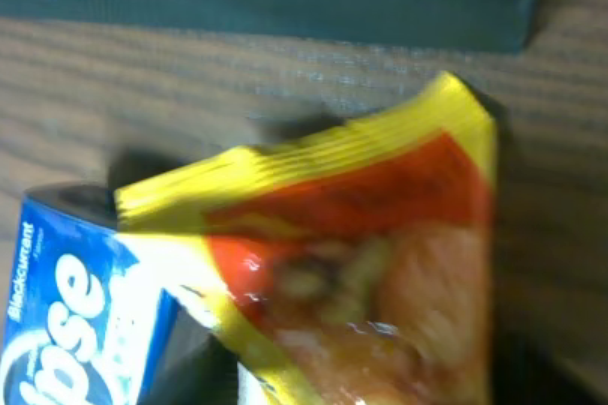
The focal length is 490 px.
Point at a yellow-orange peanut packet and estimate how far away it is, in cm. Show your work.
Location: (314, 236)
Edges: (164, 269), (488, 269)
Apparent size = 488 - 164 = 324 px
True size ~ 5.5 cm
Depth = focal length * true size / apparent size = 490 * 5.5 / 324 = 8.3 cm
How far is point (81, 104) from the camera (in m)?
0.118
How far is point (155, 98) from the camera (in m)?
0.112
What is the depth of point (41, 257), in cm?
9.6
